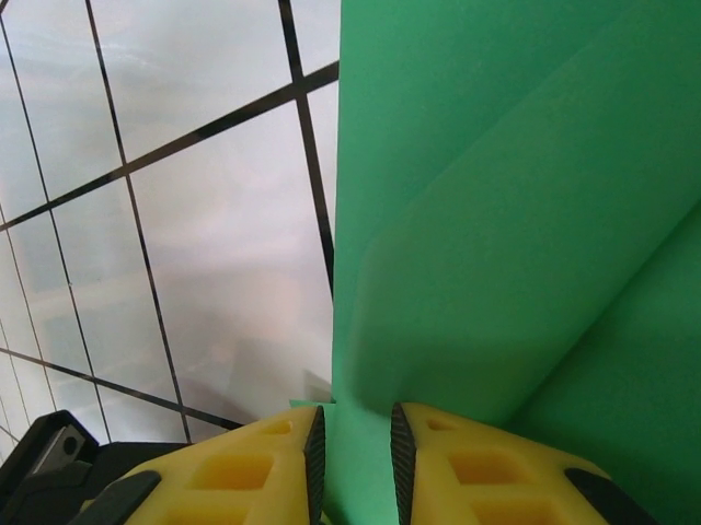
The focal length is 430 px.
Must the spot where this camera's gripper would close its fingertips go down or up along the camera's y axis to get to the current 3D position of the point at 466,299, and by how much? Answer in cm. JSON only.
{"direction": "up", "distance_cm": 2.9}

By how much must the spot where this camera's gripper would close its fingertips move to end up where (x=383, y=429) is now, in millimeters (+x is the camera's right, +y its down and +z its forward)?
(5, 2, 3)

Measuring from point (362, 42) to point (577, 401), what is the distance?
3.00 inches

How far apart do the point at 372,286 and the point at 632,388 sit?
4.7 cm

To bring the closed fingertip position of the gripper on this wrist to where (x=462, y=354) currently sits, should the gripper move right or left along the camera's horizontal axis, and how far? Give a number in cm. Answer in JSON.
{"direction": "right", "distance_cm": 1.8}

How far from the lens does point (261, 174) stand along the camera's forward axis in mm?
119

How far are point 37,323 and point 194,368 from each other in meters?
0.203

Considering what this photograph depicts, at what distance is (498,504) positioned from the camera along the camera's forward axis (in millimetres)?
56

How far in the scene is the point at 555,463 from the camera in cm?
6.4

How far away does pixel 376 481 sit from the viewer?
10.2 cm

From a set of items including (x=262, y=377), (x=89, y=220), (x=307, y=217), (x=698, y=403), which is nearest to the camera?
(x=698, y=403)

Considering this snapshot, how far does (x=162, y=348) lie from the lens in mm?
179

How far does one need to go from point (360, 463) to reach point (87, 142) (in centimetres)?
17.5

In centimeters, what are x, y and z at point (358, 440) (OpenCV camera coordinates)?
(0.2, 4.1, 10.3)

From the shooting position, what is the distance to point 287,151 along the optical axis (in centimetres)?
11.0

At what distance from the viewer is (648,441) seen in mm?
64

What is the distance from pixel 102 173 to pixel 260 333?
10.9cm

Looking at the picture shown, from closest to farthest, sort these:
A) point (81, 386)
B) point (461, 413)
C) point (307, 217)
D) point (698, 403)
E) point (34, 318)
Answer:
1. point (698, 403)
2. point (461, 413)
3. point (307, 217)
4. point (81, 386)
5. point (34, 318)

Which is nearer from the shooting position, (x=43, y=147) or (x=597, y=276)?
(x=597, y=276)

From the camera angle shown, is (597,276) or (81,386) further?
(81,386)

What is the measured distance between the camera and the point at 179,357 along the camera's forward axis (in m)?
0.172

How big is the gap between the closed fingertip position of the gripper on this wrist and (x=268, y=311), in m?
0.049

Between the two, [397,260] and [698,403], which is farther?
[397,260]

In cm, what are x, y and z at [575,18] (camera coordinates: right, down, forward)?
(3.2, -3.5, 6.1)

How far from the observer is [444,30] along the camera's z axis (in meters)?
0.072

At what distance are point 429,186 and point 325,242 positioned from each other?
40mm

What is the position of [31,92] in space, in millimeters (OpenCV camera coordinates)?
(-160, -88, 215)
